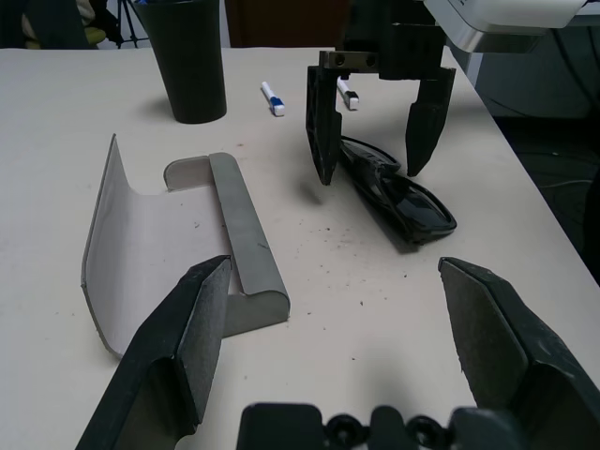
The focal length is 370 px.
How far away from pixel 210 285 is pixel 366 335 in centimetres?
9.5

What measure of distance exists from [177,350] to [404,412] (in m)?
0.10

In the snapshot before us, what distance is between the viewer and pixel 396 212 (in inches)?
8.71

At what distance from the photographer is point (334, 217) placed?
9.75 inches

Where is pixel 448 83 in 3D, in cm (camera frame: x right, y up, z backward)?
(9.6, 9.3, -23.5)

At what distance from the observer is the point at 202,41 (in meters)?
0.34

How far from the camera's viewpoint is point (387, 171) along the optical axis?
25.5 cm

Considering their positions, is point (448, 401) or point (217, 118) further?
point (217, 118)

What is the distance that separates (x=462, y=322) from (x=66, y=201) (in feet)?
0.96

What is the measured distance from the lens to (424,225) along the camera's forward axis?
0.21 m

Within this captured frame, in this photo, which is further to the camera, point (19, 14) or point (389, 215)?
point (19, 14)

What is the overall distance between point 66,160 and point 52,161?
12 millimetres

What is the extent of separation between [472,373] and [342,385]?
7.0 centimetres

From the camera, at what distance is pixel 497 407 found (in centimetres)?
8.0

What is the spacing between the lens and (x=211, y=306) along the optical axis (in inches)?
3.97

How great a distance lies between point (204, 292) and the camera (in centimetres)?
9.7

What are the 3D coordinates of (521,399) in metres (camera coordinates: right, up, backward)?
(0.046, -0.035, -0.075)

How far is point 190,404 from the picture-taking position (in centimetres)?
8.0

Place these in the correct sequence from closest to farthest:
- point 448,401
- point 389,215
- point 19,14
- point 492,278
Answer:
point 492,278
point 448,401
point 389,215
point 19,14

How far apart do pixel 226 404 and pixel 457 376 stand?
96 millimetres

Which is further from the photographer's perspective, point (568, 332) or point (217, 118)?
point (217, 118)

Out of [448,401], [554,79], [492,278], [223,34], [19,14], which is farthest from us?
[223,34]

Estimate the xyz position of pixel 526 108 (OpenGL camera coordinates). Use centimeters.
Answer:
(105.2, 55.5, -167.9)
